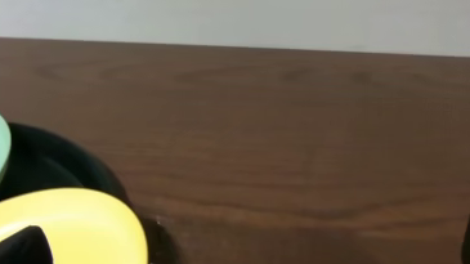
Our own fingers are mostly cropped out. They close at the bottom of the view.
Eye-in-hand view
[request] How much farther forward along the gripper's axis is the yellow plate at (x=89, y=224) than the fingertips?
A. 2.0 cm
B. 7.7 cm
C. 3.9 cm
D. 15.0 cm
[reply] D.
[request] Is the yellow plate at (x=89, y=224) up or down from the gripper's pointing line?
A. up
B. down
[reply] B.
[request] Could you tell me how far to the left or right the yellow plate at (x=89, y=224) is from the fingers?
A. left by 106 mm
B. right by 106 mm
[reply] A.
